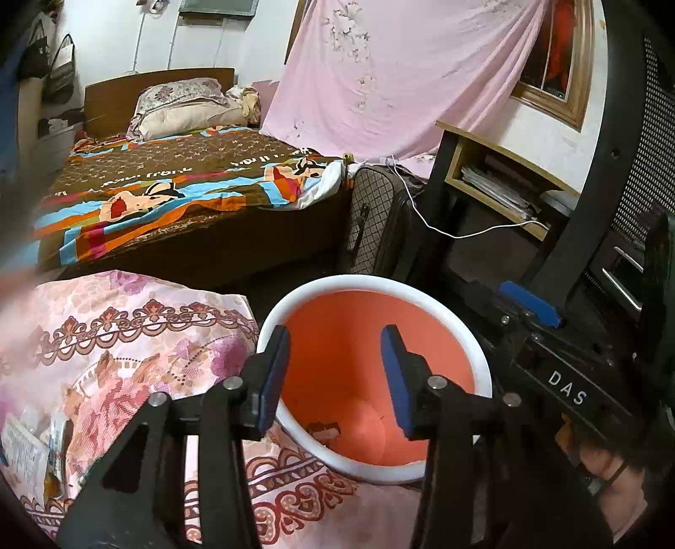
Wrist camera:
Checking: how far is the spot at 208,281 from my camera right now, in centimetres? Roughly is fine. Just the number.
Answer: 65
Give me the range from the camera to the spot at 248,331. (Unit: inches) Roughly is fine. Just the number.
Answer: 10
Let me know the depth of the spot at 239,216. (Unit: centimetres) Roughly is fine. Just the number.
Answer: 61
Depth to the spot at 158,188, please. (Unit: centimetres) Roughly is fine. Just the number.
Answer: 67
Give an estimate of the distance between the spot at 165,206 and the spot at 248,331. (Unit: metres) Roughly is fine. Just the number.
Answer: 0.47
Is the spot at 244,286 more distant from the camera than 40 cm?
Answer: yes
